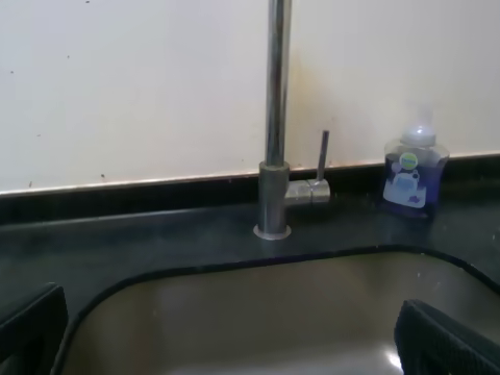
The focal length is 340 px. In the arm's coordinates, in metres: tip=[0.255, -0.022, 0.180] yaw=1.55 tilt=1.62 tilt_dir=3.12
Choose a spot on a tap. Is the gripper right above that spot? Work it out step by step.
Tap: pixel (275, 115)
Spot straight below the gripper: below the picture
Error right in the picture ≈ 0.041 m
Error up in the picture ≈ 0.293 m
Picture right, in the arm's axes = (cos(yaw), sin(yaw)) = (cos(1.55), sin(1.55)) = (0.021, 1.000)
Picture up, in the arm's axes = (-sin(yaw), cos(yaw)) = (-1.000, 0.021)
Move = error right · picture right + error up · picture up = 0.041 · (0.021, 1.000) + 0.293 · (-1.000, 0.021) = (-0.292, 0.047) m
Target = tip + move = (0.255, -0.022) + (-0.292, 0.047) = (-0.037, 0.025) m
Length of the move = √((-0.292)² + 0.047²) = 0.296 m
Lined up (within 0.02 m)? 0.296 ≥ 0.02, so no
